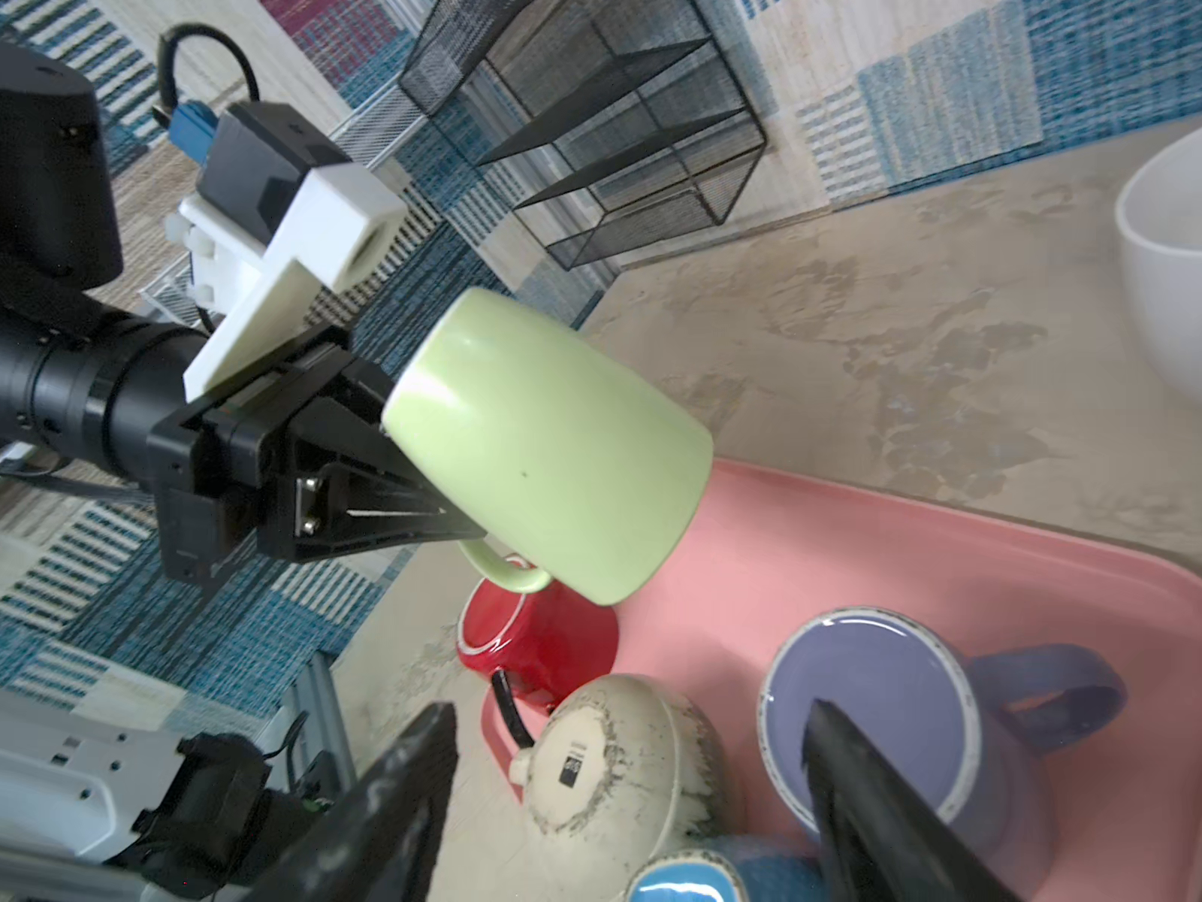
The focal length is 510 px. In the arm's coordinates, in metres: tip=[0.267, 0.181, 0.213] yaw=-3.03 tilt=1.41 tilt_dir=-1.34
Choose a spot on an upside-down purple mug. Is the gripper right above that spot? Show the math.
Upside-down purple mug: at (870, 704)
Where the gripper would land: below the image
Error right in the image ≈ 0.023 m
Error up in the image ≈ 0.041 m
Image right, in the arm's axes = (cos(yaw), sin(yaw)) = (cos(-3.03), sin(-3.03)) = (-0.994, -0.111)
Image up, in the arm's axes = (-sin(yaw), cos(yaw)) = (0.111, -0.994)
Move = error right × image right + error up × image up = 0.023 × (-0.994, -0.111) + 0.041 × (0.111, -0.994) = (-0.018, -0.043) m
Goal = tip + move = (0.267, 0.181) + (-0.018, -0.043) = (0.249, 0.138) m
Length of the move = √((-0.018)² + (-0.043)²) = 0.047 m
Lined up (within 0.02 m)? 0.047 ≥ 0.02, so no
